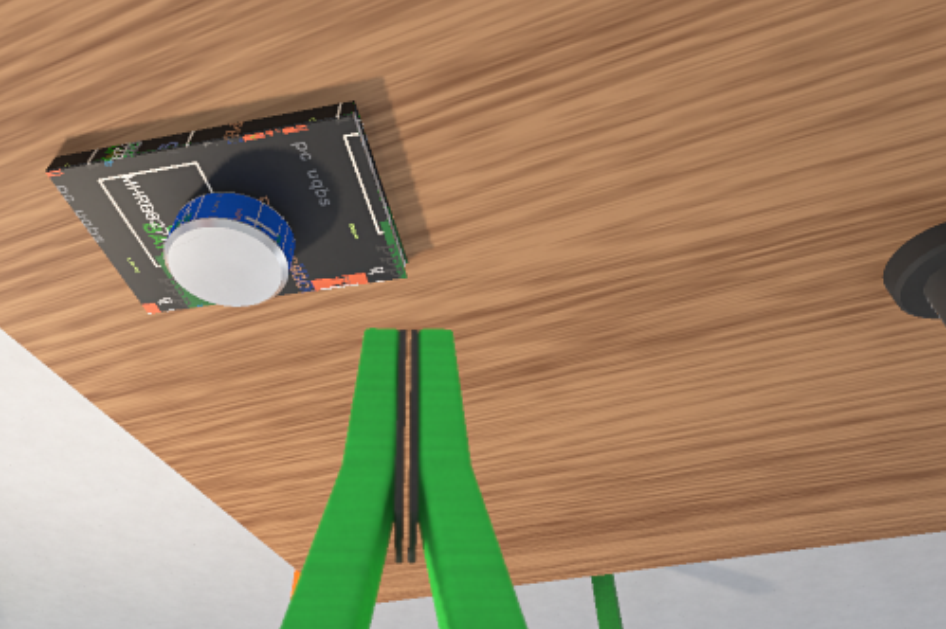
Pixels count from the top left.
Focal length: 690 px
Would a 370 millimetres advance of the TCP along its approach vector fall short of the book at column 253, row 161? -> no
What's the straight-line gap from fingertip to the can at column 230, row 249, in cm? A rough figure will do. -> 35 centimetres
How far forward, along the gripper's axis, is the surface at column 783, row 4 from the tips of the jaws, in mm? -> 291 millimetres
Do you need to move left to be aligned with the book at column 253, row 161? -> yes
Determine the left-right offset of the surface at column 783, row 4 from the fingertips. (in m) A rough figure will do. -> 0.21 metres to the right
